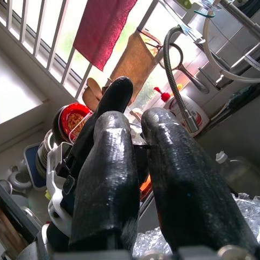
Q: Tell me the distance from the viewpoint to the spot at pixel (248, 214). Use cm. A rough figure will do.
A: Roughly 15 centimeters
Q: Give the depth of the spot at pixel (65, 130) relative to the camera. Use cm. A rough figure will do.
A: Roughly 81 centimeters
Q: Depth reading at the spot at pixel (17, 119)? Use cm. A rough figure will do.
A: Roughly 96 centimeters
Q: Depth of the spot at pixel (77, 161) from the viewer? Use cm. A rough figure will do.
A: Roughly 17 centimeters
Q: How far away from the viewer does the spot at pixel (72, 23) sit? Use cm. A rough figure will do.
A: Roughly 84 centimeters
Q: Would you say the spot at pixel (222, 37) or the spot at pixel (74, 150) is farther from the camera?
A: The spot at pixel (222, 37)
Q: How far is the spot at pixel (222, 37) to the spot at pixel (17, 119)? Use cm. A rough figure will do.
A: Roughly 88 centimeters
